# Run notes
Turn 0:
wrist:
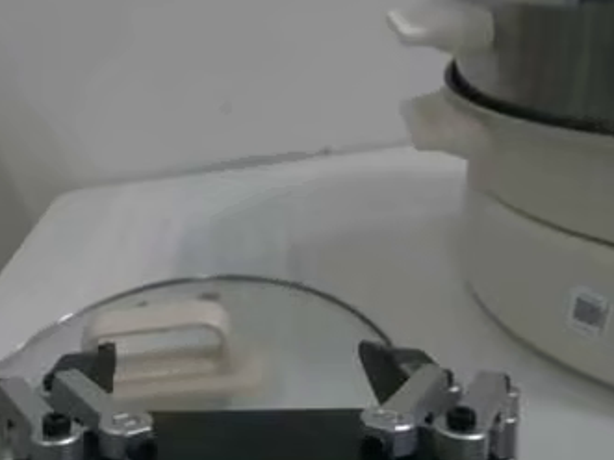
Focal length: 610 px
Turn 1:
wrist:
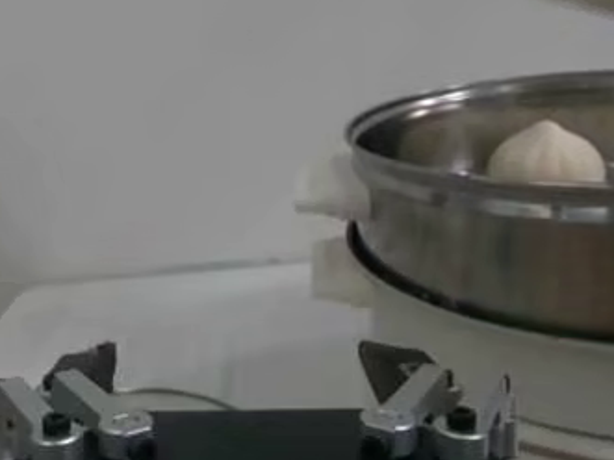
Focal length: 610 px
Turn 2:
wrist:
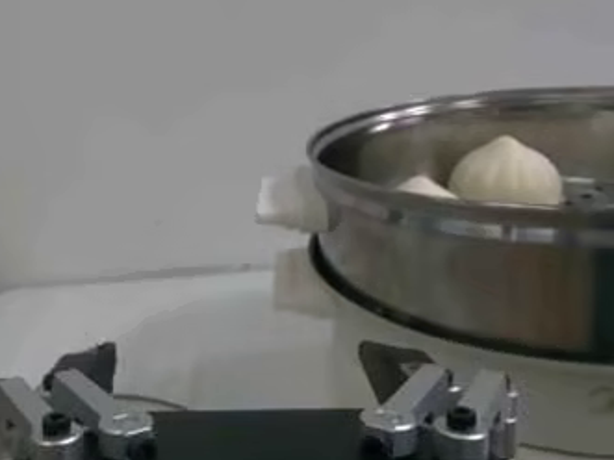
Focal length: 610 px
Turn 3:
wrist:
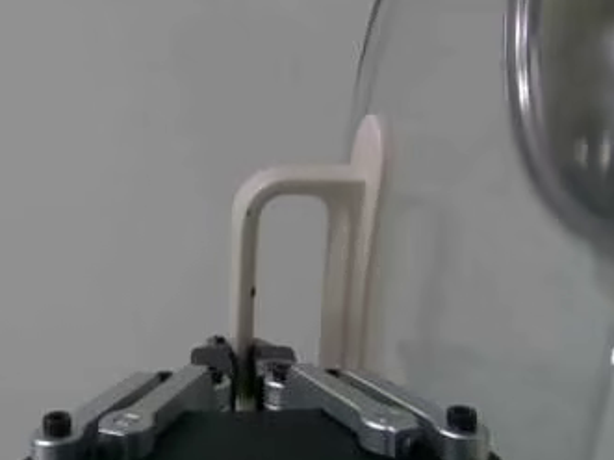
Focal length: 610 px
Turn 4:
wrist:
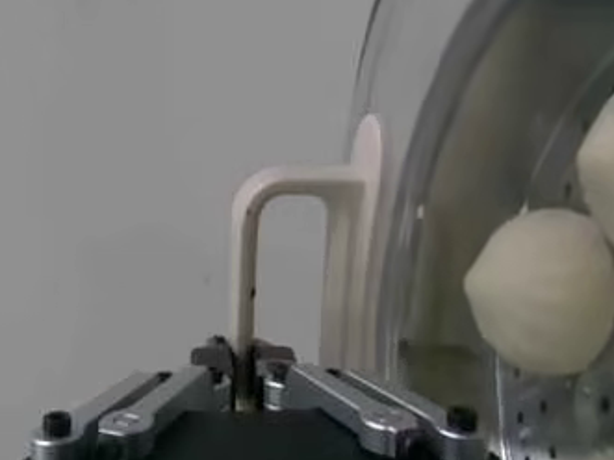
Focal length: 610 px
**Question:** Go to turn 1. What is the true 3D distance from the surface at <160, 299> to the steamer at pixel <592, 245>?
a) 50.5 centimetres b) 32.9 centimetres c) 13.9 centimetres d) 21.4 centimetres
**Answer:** a) 50.5 centimetres

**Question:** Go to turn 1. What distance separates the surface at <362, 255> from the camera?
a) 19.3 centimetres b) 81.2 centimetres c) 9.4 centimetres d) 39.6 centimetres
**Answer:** d) 39.6 centimetres

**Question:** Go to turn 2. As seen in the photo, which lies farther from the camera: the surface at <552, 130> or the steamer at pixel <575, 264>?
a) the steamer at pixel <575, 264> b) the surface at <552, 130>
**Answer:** b) the surface at <552, 130>

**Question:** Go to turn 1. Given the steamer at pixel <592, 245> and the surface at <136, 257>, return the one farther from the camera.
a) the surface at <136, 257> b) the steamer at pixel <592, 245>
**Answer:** a) the surface at <136, 257>

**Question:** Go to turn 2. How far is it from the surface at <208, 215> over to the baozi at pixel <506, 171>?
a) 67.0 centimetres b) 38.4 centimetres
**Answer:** b) 38.4 centimetres

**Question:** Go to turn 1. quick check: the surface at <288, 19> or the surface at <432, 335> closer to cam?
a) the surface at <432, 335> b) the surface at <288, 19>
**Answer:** a) the surface at <432, 335>

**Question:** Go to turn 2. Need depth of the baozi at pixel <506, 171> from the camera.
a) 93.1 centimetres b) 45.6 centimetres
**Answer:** b) 45.6 centimetres

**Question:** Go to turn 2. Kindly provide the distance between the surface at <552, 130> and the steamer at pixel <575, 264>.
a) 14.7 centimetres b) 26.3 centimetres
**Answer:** b) 26.3 centimetres

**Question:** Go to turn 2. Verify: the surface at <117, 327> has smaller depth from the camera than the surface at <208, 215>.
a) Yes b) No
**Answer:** a) Yes

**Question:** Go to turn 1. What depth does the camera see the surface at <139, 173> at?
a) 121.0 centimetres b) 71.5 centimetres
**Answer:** b) 71.5 centimetres

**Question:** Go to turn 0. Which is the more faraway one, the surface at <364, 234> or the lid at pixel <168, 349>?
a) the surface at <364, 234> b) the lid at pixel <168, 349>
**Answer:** a) the surface at <364, 234>

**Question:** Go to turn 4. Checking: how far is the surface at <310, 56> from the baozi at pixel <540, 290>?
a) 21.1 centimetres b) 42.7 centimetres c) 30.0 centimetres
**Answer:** c) 30.0 centimetres

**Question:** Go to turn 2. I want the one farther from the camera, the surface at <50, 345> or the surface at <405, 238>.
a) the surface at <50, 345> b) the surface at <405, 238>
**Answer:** a) the surface at <50, 345>

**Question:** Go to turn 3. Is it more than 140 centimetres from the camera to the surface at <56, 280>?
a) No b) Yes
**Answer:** a) No

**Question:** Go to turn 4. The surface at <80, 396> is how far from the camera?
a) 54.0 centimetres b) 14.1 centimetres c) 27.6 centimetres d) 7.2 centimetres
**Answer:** a) 54.0 centimetres

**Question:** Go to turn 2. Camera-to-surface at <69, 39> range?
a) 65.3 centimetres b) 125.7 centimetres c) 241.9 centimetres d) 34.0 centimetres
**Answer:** a) 65.3 centimetres

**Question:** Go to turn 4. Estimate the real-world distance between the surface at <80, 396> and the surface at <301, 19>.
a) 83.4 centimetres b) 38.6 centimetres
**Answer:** b) 38.6 centimetres

